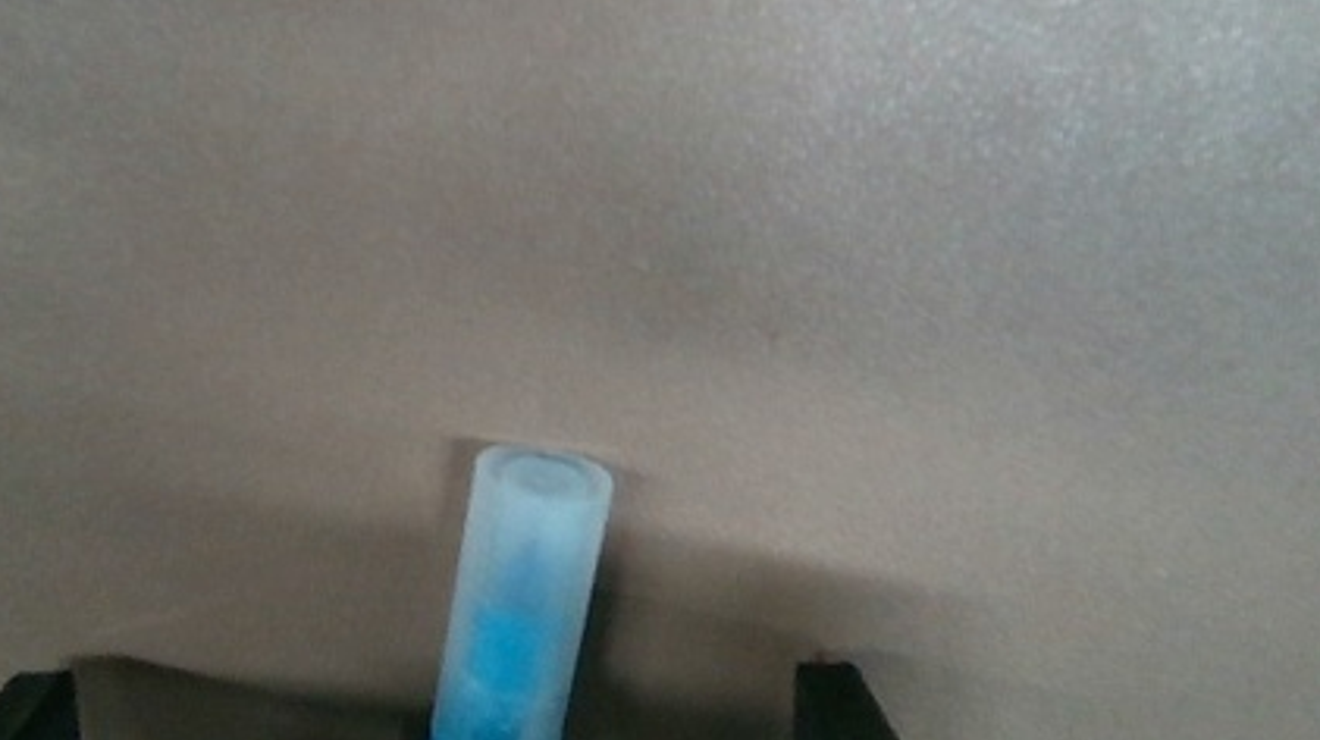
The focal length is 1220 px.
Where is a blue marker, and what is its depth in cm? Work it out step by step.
Pixel: (534, 522)
Edges: (435, 716), (559, 737)
Apparent size = √((559 - 435)² + (737 - 716)²) = 126 px
Actual size ≈ 1.4 cm
Distance = focal length · actual size / apparent size = 1220 · 1.4 / 126 = 13.6 cm
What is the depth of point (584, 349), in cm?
13.5
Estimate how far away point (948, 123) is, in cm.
12.8
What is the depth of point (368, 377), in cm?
13.6
